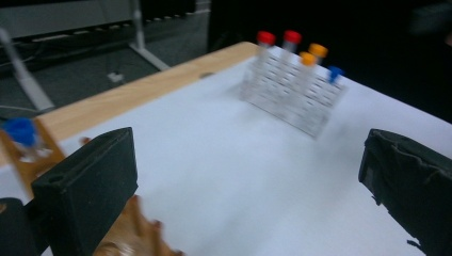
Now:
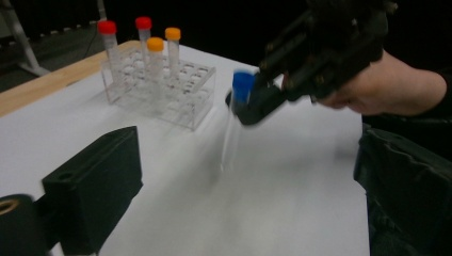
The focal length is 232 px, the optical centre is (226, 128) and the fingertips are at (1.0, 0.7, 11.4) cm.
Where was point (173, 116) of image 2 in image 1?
[299, 122]
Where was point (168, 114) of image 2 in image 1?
[295, 119]
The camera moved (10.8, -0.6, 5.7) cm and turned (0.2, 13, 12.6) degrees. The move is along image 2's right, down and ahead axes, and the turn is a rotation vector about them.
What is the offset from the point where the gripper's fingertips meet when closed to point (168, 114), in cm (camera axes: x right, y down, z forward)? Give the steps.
Match in image 1: (295, 119)
Lens distortion: small
Without the rotation = (295, 119) rotated by (-0.2, -13, -12.6) degrees = (237, 112)
Shift in x = 237 - 168 = 69 px
Pixels from centre = 237 - 226 = 11 px
Depth = (focal length · move right - pixels from centre · move ahead) / shift = (232 · 10.8 - 11 · 5.7) / 69 = (2505.6 - 62.7) / 69 = 2442.9 / 69 = 35.4 cm
Right of the camera ≈ -8.7 cm
Down from the camera ≈ -2.1 cm
From the fingertips = (right, down, depth) - fingertips = (-8.7, -2.1, 35.4) - (1.0, 0.7, 11.4) = (-9.7, -2.8, 24.0) cm
Between the fingers? no
